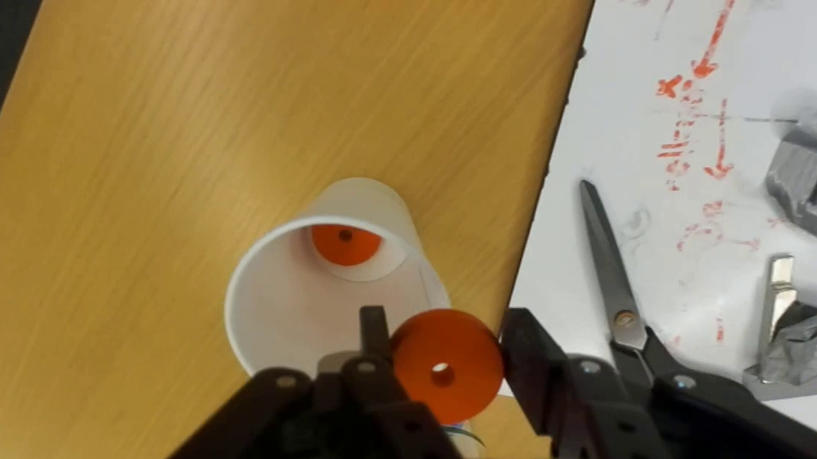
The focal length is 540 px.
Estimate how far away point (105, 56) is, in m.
0.278
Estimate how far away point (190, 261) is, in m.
0.323
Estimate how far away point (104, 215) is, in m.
0.317
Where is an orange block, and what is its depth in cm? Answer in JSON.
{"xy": [464, 396], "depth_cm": 16.4}
